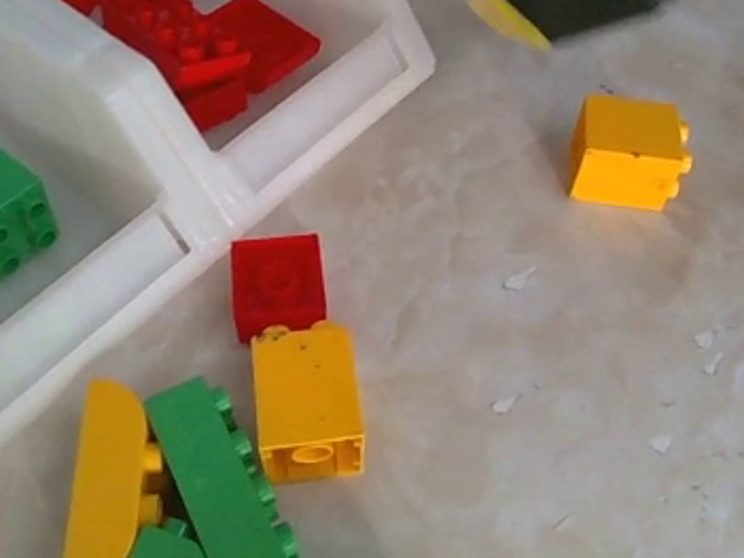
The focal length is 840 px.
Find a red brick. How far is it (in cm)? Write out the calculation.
Position in the image: (278, 287)
Endpoints: (233, 293), (323, 284)
Size in the image = sqrt((323 - 233)**2 + (293 - 284)**2) = 90 px
Real size ~ 3.1 cm
Depth = focal length * real size / size in the image = 840 * 3.1 / 90 = 28.9 cm
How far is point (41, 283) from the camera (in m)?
0.307
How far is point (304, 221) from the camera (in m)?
0.335
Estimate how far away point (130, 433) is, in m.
0.246
